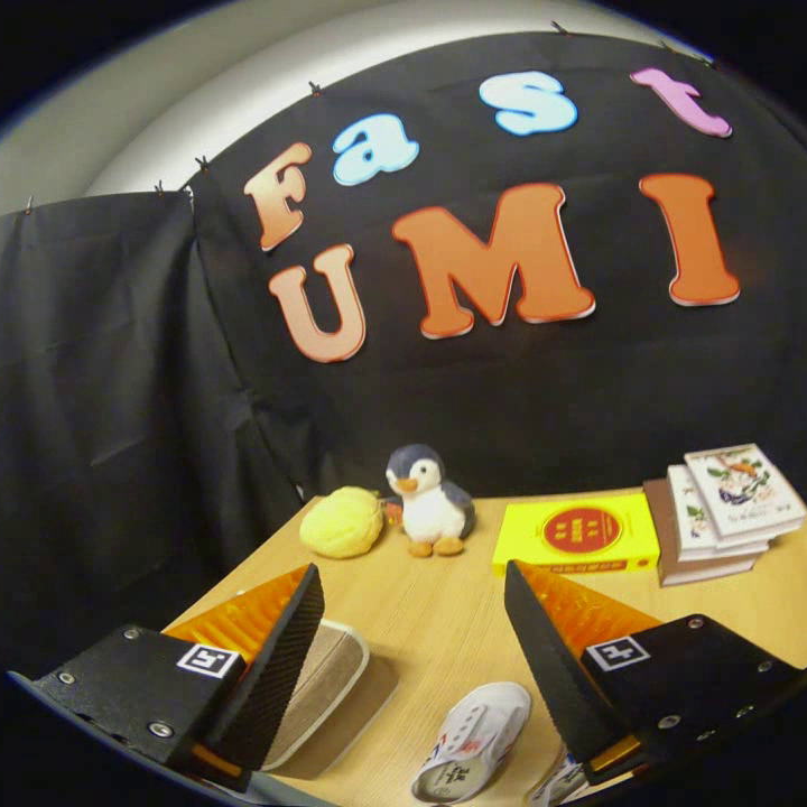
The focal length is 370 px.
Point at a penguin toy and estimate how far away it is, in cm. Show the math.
Position in the image: (429, 501)
Opposite edges: (402, 509), (462, 489)
Size in the image = sqrt((462 - 402)^2 + (509 - 489)^2) = 63 px
Physical size: about 11.4 cm
Depth = focal length * physical size / size in the image = 370 * 11.4 / 63 = 67.0 cm
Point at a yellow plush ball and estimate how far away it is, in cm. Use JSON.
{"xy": [343, 522], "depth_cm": 64.3}
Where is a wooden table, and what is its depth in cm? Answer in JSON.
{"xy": [442, 628], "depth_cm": 44.3}
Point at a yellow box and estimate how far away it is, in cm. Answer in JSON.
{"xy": [577, 534], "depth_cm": 51.7}
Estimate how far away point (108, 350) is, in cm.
80.5
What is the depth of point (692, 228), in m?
0.447
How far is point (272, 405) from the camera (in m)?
1.120
